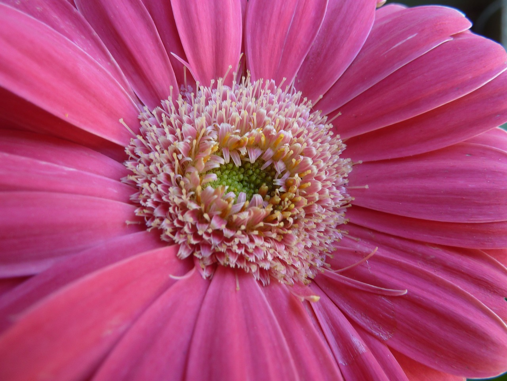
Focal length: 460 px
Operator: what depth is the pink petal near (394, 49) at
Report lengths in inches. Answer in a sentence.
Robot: The distance between the lens and the pink petal near (394, 49) is 2.6 in.
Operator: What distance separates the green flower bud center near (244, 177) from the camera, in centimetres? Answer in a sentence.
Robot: From where the picture was taken, the green flower bud center near (244, 177) is about 6.8 cm away.
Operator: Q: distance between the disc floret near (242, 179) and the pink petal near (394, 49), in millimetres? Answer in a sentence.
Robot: The disc floret near (242, 179) and the pink petal near (394, 49) sit about 28 mm from each other.
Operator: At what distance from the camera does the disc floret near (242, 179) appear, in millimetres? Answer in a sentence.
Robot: Looking through the camera, the disc floret near (242, 179) is about 68 mm away.
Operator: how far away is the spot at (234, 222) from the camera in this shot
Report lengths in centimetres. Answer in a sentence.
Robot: The spot at (234, 222) has a depth from the camera of 6.0 cm.
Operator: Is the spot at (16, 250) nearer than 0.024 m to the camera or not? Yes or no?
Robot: no
